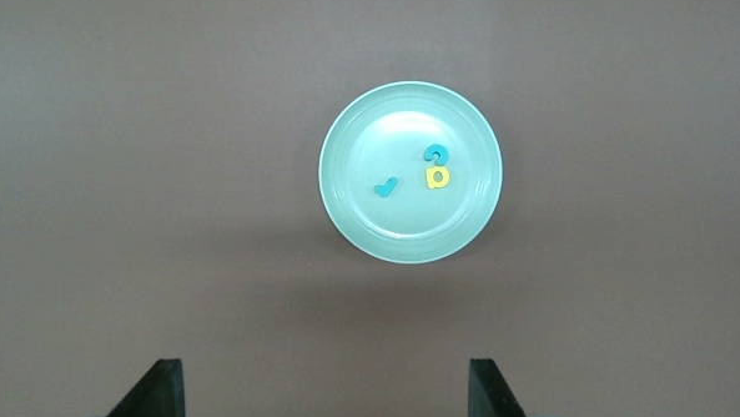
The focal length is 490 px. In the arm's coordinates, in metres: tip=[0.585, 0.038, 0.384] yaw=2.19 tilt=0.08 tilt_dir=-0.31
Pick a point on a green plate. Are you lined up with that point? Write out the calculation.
Green plate: pixel (411, 156)
Spot straight below the gripper: (370, 195)
Gap right in the image ≈ 0.046 m
Gap up in the image ≈ 0.044 m
Image right, in the arm's axes = (cos(yaw), sin(yaw)) = (cos(2.19), sin(2.19)) = (-0.580, 0.814)
Image up, in the arm's axes = (-sin(yaw), cos(yaw)) = (-0.814, -0.580)
Move = gap right × image right + gap up × image up = 0.046 × (-0.580, 0.814) + 0.044 × (-0.814, -0.580) = (-0.062, 0.012) m
Goal = tip + move = (0.585, 0.038) + (-0.062, 0.012) = (0.523, 0.050) m
Length of the move = √((-0.062)² + 0.012²) = 0.063 m
Lined up (within 0.02 m)? 0.063 ≥ 0.02, so no
